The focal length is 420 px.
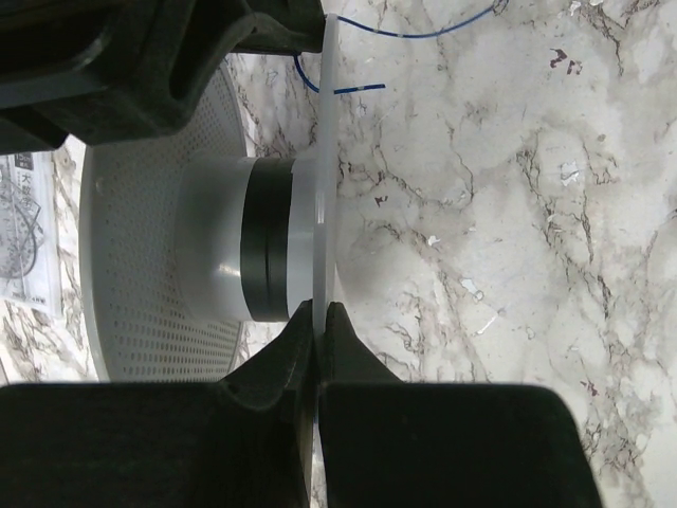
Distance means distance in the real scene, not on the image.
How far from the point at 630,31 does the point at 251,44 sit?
228 millimetres

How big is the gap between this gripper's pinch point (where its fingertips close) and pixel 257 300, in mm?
41

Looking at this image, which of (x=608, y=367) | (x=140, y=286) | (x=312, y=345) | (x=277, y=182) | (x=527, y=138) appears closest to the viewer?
(x=312, y=345)

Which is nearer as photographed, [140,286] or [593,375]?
[140,286]

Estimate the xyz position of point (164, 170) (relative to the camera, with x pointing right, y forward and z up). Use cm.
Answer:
(-6.6, 15.3, 3.3)

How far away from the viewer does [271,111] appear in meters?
0.298

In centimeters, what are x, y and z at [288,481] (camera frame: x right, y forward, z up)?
(-0.8, 6.4, -3.5)

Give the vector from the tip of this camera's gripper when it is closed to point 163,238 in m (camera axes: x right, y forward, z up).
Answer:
(-0.060, 0.006, 0.026)

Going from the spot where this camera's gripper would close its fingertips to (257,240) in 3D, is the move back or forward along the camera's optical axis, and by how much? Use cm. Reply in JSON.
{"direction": "forward", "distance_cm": 1.9}

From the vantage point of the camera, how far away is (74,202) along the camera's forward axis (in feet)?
1.218

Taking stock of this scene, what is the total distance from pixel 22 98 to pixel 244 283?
0.392 ft

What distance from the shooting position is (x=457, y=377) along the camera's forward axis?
0.318 m

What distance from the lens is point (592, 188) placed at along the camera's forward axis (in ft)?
0.843

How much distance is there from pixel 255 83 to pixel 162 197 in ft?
0.579

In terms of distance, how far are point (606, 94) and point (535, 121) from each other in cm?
4.0

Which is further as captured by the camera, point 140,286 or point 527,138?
point 527,138

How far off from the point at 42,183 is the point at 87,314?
33.7 centimetres

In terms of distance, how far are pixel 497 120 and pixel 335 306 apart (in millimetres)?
189

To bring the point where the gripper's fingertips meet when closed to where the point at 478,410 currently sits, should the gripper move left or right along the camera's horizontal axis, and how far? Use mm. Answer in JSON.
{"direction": "right", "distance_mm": 17}

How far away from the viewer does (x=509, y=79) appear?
0.253 meters

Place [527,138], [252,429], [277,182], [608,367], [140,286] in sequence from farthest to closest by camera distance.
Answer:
[608,367] > [527,138] > [277,182] > [140,286] > [252,429]

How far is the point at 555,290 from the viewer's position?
0.280 meters

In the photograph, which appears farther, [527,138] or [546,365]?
[546,365]

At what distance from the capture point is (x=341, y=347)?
9.9 cm

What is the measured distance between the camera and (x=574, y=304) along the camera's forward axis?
0.279m

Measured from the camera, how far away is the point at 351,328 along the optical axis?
0.116 metres

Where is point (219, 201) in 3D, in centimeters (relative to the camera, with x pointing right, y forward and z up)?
(-5.0, 16.9, 2.3)
